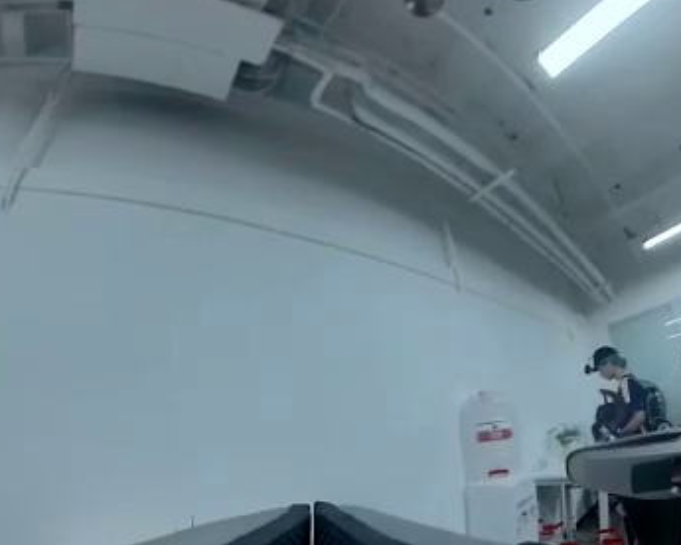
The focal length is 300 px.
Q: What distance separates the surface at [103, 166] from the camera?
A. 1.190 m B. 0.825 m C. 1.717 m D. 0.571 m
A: A. 1.190 m
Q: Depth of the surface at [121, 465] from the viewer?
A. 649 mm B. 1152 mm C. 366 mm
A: A. 649 mm
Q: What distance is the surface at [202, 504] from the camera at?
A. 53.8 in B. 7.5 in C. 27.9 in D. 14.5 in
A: C. 27.9 in
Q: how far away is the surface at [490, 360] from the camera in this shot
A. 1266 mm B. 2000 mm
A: B. 2000 mm
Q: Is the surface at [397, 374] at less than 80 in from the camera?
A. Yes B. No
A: A. Yes
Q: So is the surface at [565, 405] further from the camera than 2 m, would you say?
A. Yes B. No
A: A. Yes
